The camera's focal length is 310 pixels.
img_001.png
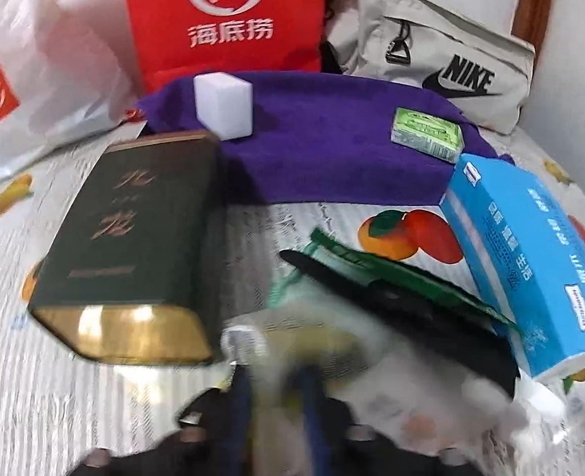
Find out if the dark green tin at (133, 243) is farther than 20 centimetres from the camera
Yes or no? No.
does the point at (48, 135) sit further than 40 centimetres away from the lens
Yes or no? No.
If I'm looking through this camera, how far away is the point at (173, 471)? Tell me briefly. 5.3 centimetres from the camera.
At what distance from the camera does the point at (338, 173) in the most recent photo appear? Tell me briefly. About 21.0 centimetres from the camera.
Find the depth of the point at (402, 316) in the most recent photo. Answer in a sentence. The camera is 12.8 centimetres from the point at (402, 316) in the most recent photo.
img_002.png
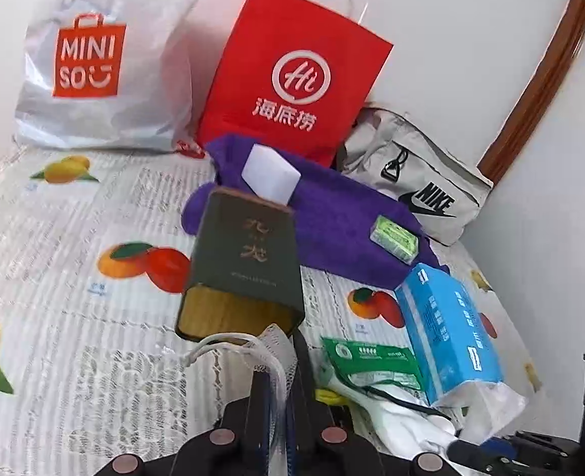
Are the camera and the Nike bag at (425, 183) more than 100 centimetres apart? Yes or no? No.
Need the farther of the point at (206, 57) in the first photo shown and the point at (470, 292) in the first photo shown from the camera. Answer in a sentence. The point at (206, 57) in the first photo shown is the more distant one.
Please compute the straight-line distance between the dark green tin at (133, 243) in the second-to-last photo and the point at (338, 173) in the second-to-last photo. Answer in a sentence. The distance is about 14.4 centimetres.
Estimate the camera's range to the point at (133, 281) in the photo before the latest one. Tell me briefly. 10.0 centimetres, roughly.
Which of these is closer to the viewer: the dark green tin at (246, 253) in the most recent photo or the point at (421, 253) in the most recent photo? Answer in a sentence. The dark green tin at (246, 253) in the most recent photo is closer.
